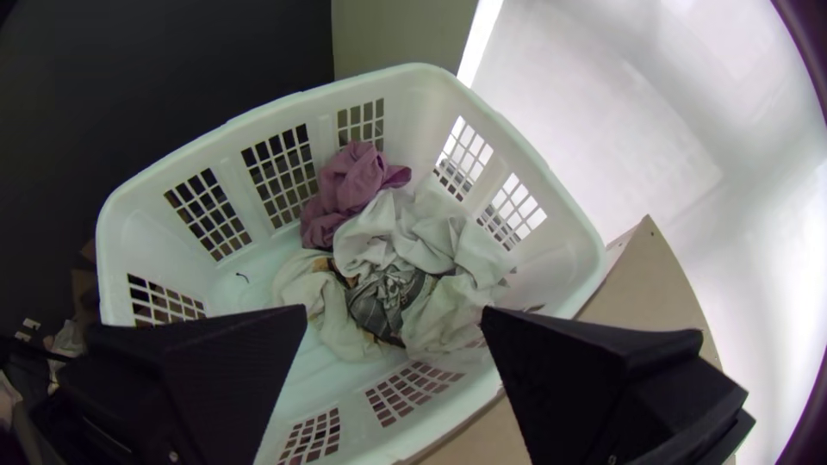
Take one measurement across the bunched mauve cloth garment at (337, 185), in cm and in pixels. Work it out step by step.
Real size ≈ 9.1 cm
Edge pixels: (322, 167), (360, 212)
Apparent size = √((360 − 322)² + (212 − 167)²) = 59 px
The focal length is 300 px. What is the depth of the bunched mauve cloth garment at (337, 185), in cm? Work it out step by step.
Distance = focal length × real size ÷ apparent size = 300 × 9.1 ÷ 59 = 46.3 cm
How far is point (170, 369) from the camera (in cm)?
3.9
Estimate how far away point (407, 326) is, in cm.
40.0
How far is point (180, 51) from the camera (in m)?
0.56
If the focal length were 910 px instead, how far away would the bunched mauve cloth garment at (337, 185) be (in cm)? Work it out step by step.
Distance = focal length × real size ÷ apparent size = 910 × 9.1 ÷ 59 = 140.4 cm
